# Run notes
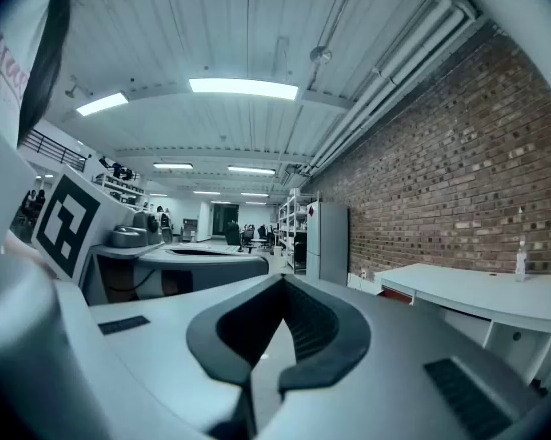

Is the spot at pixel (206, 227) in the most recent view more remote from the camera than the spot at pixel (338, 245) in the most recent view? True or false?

True

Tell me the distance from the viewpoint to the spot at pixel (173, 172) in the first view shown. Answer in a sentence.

It's 4.04 m away.

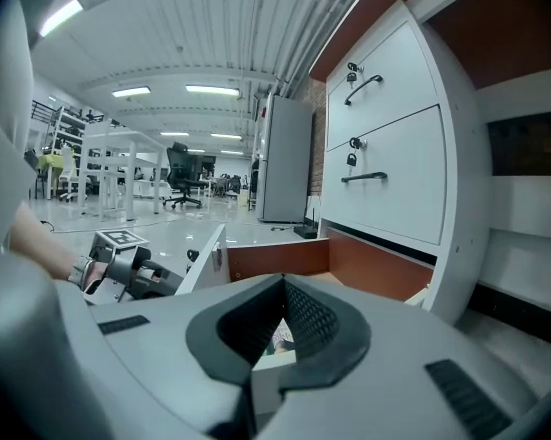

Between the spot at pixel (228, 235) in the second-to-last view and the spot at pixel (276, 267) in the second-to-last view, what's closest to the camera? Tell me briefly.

the spot at pixel (228, 235) in the second-to-last view

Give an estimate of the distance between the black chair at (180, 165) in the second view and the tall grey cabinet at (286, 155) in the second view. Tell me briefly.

Just about 2.01 m.

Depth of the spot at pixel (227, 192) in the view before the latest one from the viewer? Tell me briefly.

Around 4.61 m.

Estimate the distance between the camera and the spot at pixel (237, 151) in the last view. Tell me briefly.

About 4.56 m from the camera.

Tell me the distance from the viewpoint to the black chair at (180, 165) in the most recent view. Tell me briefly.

Close to 2.37 m.

